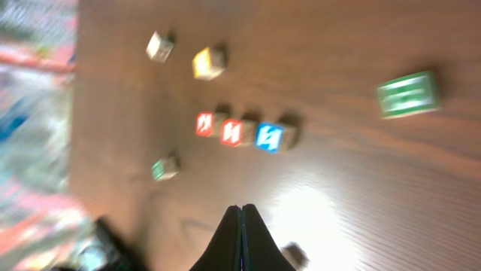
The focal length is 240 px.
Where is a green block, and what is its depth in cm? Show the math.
Position in the image: (408, 93)
Edge pixels: (404, 76), (412, 114)
Apparent size = sqrt((412 - 404)^2 + (114 - 76)^2) = 39 px
Real size ≈ 3.0 cm
Distance from the camera = focal length * real size / apparent size = 240 * 3.0 / 39 = 18.5 cm
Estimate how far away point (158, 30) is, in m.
0.478
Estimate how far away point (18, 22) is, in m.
0.891
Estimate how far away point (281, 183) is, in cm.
30.3
